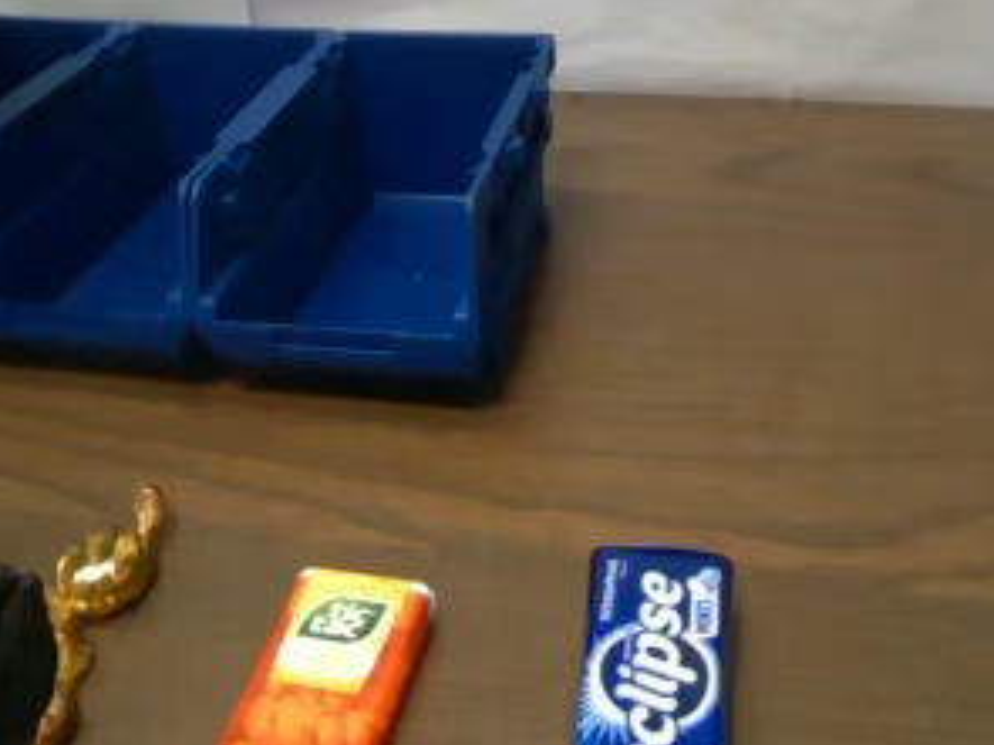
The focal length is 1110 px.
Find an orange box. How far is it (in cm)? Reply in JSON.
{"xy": [308, 729], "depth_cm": 26.3}
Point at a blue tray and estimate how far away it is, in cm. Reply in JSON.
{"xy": [190, 190], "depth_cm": 36.9}
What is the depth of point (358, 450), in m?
0.371
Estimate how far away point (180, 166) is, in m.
0.521
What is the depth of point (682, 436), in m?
0.374
